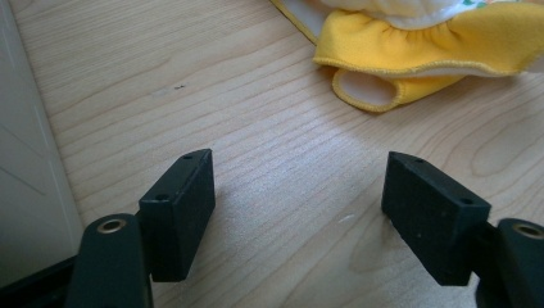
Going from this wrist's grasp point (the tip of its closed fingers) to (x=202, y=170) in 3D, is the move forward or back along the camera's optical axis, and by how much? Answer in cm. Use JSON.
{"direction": "back", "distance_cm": 3.1}

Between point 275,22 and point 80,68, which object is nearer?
point 80,68

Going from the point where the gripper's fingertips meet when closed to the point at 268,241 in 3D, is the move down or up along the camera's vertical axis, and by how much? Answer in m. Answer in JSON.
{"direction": "down", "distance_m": 0.024}

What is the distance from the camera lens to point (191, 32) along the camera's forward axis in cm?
15.5

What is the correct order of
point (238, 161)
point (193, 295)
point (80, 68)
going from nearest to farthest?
point (193, 295) → point (238, 161) → point (80, 68)

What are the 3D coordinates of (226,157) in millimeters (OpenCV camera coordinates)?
(-19, 1, 116)

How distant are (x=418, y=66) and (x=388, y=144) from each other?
35mm

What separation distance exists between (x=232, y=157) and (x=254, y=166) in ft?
0.033

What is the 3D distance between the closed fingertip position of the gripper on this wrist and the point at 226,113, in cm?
4.2

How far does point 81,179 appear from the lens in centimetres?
11.0

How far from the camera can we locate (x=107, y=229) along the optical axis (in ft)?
0.204

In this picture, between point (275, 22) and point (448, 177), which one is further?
point (275, 22)

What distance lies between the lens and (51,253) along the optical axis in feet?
0.230

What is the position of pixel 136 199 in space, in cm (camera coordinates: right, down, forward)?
(-5.2, 1.7, 10.7)

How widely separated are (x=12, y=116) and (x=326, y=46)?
0.395 ft

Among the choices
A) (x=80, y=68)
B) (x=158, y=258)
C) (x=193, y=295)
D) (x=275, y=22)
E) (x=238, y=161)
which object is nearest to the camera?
(x=158, y=258)

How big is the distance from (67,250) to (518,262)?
0.347ft

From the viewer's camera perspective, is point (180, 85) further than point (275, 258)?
Yes

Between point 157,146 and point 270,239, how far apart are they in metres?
0.061

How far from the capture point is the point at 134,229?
6.0 cm

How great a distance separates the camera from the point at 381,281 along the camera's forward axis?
0.311ft

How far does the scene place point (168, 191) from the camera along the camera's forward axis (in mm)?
67

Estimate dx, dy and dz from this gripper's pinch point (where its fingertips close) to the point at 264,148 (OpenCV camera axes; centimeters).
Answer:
(-1.3, -1.0, 0.5)

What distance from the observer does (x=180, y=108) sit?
0.422 feet

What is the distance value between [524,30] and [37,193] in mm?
164

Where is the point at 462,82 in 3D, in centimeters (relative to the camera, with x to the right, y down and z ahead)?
(9.6, -3.6, 13.9)

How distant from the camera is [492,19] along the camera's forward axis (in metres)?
0.102
